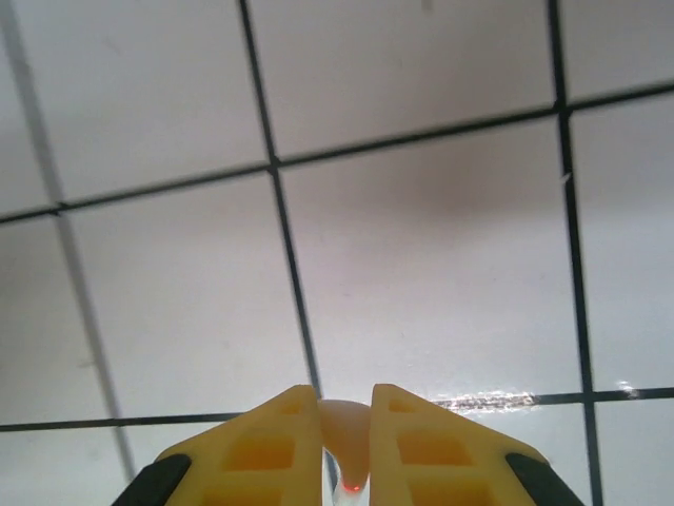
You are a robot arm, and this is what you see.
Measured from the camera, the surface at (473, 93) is 14 cm away.
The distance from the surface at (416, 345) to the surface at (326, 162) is 8 cm.
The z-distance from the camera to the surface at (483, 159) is 14 cm.
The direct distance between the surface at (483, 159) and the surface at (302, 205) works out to 7 cm.
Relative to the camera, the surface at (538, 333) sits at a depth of 15 cm.
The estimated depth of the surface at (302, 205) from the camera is 16 cm.
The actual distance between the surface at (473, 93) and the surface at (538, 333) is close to 9 cm.
